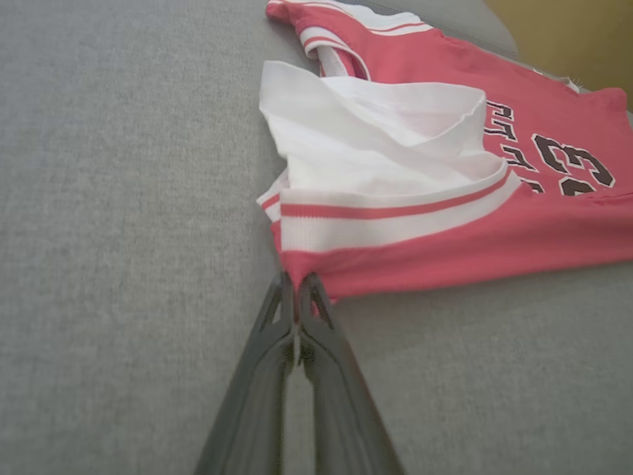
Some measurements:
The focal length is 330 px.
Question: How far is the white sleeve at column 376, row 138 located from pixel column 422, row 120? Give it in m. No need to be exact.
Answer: ~0.04 m.

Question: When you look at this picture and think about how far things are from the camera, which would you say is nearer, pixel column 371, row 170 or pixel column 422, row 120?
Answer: Pixel column 371, row 170.

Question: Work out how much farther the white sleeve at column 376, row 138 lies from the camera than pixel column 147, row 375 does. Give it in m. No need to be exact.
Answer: ~0.06 m.

